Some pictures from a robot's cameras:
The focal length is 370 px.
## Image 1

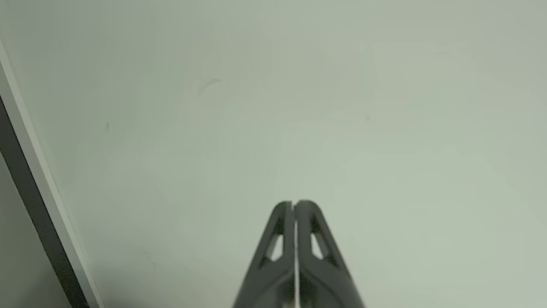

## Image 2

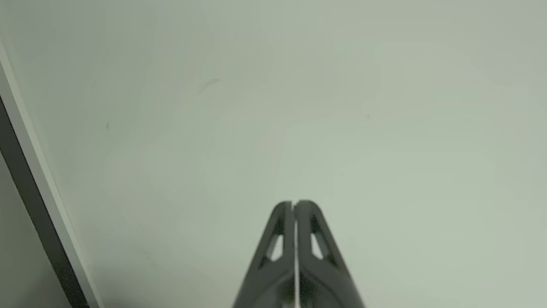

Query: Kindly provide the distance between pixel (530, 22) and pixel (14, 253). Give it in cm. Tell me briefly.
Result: About 91.4 centimetres, straight-line.
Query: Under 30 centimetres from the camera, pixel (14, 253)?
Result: no
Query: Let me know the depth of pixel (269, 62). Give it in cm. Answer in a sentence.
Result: I'd estimate 53.9 centimetres.
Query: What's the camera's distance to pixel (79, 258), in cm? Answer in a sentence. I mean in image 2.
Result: I'd say 73.8 centimetres.
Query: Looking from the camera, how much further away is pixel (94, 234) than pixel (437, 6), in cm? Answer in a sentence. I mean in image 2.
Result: That's about 22.5 centimetres.
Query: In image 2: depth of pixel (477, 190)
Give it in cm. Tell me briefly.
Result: 61.5 centimetres.
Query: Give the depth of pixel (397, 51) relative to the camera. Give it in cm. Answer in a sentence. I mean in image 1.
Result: Its depth is about 52.0 centimetres.
